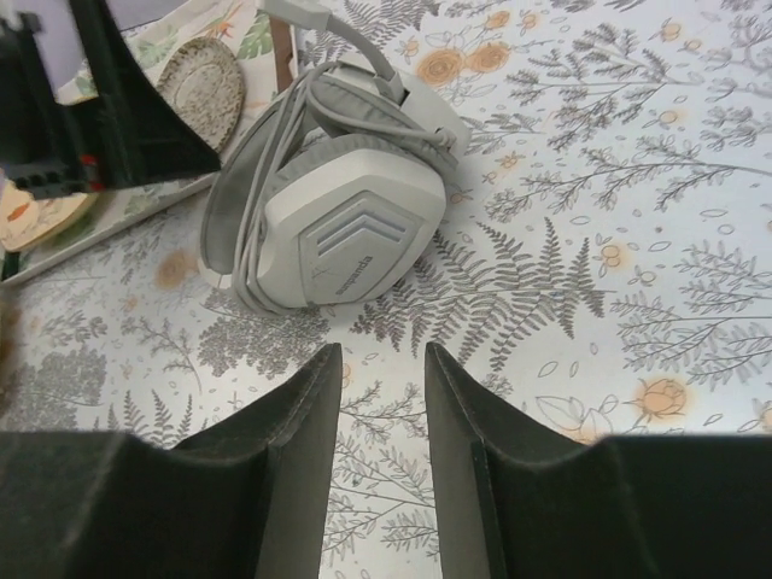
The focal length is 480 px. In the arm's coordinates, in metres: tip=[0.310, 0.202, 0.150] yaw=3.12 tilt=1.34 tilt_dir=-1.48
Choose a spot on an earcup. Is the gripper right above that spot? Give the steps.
Earcup: pixel (350, 223)
Spot straight below the gripper: (491, 426)
Offset right in the image ≈ -0.044 m
Offset up in the image ≈ 0.093 m
Image right, in the arm's axes = (cos(yaw), sin(yaw)) = (cos(3.12), sin(3.12)) = (-1.000, 0.022)
Image up, in the arm's axes = (-sin(yaw), cos(yaw)) = (-0.022, -1.000)
Move = offset right · image right + offset up · image up = -0.044 · (-1.000, 0.022) + 0.093 · (-0.022, -1.000) = (0.042, -0.094) m
New position = tip + move = (0.310, 0.202) + (0.042, -0.094) = (0.352, 0.108) m
Length of the move = √(0.042² + (-0.094)²) = 0.103 m
Lined up (within 0.02 m)? 0.103 ≥ 0.02, so no
